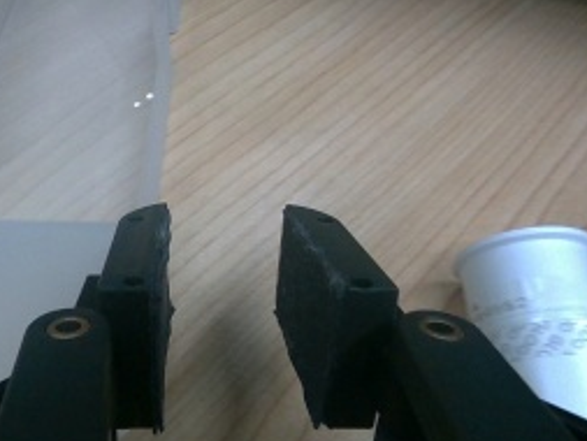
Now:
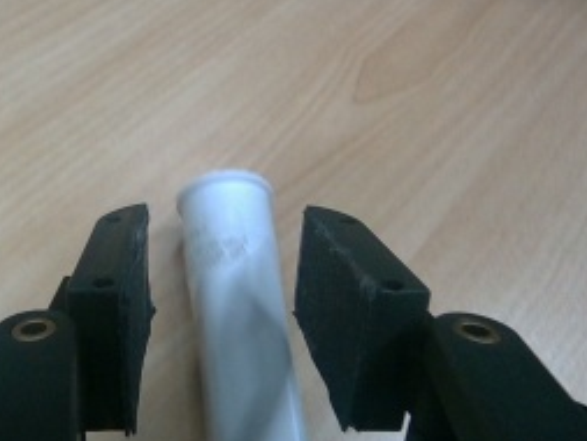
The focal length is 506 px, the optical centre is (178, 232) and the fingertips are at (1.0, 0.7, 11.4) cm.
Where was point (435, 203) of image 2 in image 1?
out of view
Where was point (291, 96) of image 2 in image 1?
[560, 115]
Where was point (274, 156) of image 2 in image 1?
[552, 194]
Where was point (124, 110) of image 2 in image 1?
[349, 134]
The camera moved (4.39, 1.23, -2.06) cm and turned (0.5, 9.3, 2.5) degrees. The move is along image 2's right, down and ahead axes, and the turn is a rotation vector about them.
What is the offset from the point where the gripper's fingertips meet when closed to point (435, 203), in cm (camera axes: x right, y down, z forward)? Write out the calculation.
Same point in image 1: out of view, so can't triangulate
Depth ≈ 15.9 cm
Right of the camera = (x - centre x) × depth / focal length = (435 - 178) × 15.9 / 506 = 8.1 cm
Down from the camera = (y - centre y) × depth / focal length = (203 - 232) × 15.9 / 506 = -0.9 cm
Offset = (right, down, depth) - fingertips = (8.1, -0.9, 15.9) - (1.0, 0.7, 11.4) = (7.1, -1.6, 4.5) cm
If I closed now, would that point be between the fingertips? no
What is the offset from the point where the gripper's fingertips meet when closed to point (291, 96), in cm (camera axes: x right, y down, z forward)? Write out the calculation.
Same point in image 1: (560, 115)
Lens distortion: small
Corrected for the turn = (560, 115) rotated by (-0.5, -9.3, -2.5) degrees = (439, 118)
Parallax in x = 439 - 291 = 148 px
Pixels from centre = 439 - 178 = 261 px
Depth = (focal length × move right - pixels from centre × move ahead) / parallax = (506 × 4.39 - 261 × (-2.06)) / 148 = (2221.34 - (-537.66)) / 148 = 2759 / 148 = 18.6 cm
Right of the camera = (x - centre x) × depth / focal length = (291 - 178) × 18.6 / 506 = 4.2 cm
Down from the camera = (y - centre y) × depth / focal length = (96 - 232) × 18.6 / 506 = -5.0 cm
Offset = (right, down, depth) - fingertips = (4.2, -5.0, 18.6) - (1.0, 0.7, 11.4) = (3.2, -5.7, 7.2) cm
If I closed now, would that point be between the fingertips? no
